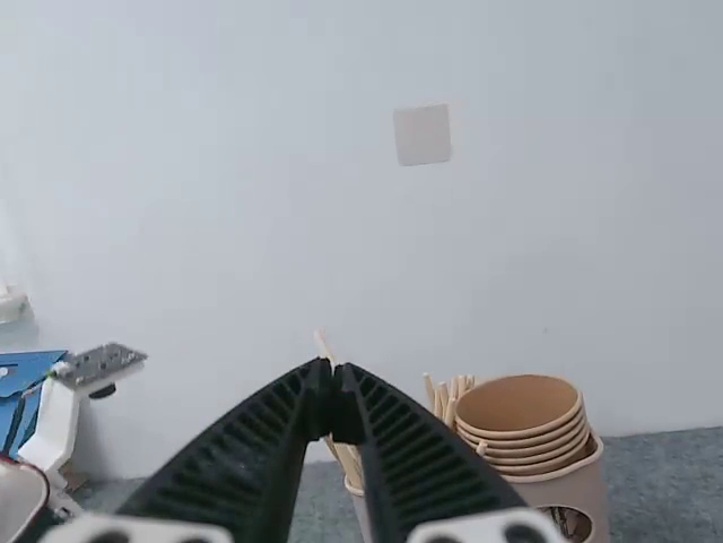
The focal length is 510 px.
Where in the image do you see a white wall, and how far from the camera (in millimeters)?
(339,169), 535 millimeters

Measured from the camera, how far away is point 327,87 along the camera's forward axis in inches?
20.20

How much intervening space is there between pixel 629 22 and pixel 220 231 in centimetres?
45.7

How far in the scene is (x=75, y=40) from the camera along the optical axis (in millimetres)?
539

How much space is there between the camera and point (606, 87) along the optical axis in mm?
482

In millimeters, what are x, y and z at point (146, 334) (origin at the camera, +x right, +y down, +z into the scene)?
(-276, 75, 623)

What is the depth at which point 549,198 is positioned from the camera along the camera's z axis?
0.52 metres

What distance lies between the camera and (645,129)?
0.49 meters

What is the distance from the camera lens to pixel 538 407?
1.037 feet

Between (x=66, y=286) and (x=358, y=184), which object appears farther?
(x=66, y=286)

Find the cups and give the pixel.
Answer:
(525,420)

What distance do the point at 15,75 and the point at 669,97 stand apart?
67.7cm

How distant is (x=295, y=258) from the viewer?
573mm

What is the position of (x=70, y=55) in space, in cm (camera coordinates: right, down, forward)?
(-32.2, -23.1, 54.4)

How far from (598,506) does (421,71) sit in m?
0.40

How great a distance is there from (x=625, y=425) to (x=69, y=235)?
0.67 metres

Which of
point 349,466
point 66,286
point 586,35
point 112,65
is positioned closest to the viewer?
point 349,466

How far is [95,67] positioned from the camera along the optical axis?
1.782ft

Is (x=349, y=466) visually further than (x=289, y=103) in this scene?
No
